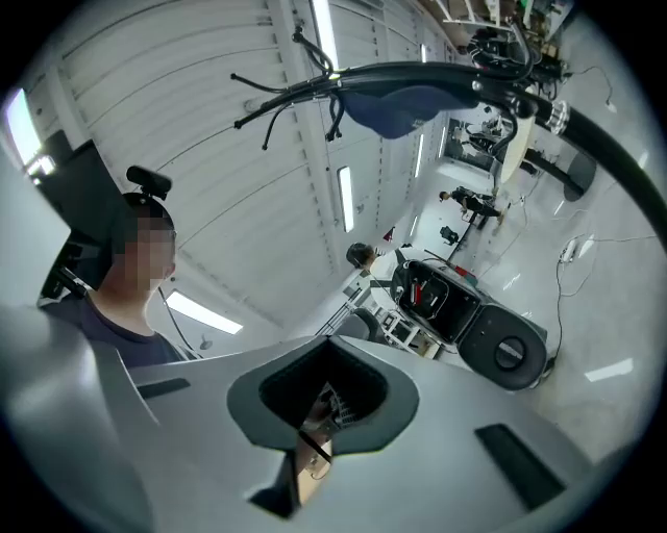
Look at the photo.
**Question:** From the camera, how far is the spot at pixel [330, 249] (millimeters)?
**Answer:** 3182

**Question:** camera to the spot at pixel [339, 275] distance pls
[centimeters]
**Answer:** 401.2

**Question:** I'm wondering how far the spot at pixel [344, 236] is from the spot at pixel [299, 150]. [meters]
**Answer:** 1.913

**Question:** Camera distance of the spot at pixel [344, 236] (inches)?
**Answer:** 127.8

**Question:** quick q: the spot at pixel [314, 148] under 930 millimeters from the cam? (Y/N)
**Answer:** N.

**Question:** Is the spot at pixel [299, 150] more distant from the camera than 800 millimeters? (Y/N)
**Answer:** Y.

